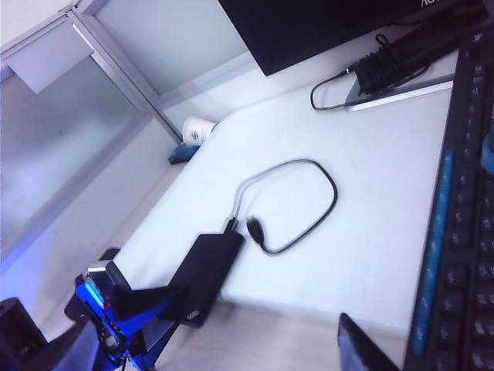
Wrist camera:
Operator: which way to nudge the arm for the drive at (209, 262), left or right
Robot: Left
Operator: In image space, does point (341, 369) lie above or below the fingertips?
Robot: Below
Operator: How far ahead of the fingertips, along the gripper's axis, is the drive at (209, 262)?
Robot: 251 mm
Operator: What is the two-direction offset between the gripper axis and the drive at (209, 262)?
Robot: Left 47 mm, down 222 mm
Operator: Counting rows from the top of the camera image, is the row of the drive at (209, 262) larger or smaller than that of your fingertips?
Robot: Smaller
